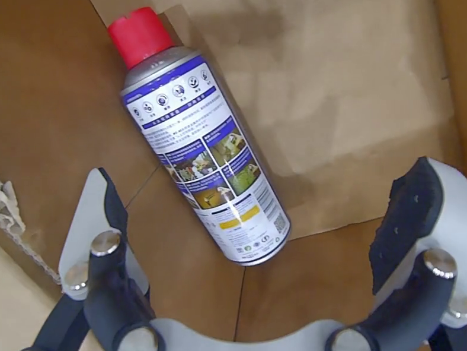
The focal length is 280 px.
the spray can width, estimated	6.2 cm
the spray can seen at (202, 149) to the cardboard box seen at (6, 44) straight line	11.3 cm
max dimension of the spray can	19.5 cm
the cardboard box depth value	13.1 cm
